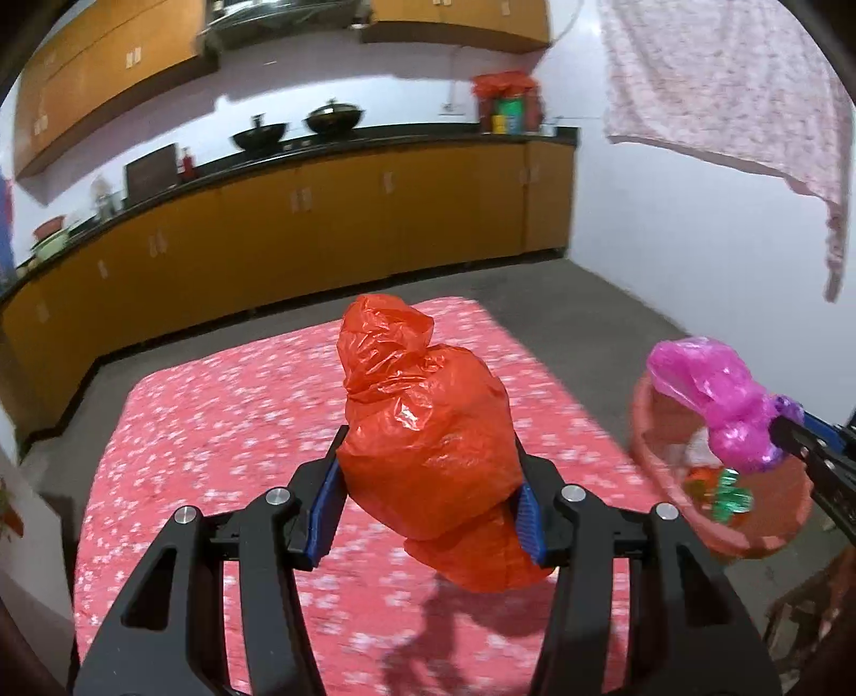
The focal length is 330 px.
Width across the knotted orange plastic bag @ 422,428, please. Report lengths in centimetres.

5.2 centimetres

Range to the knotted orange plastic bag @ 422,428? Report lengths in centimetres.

8.3 centimetres

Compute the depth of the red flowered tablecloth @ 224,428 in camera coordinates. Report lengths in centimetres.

29.3 centimetres

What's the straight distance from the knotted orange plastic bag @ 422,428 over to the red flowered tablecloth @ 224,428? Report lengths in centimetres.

30.4 centimetres

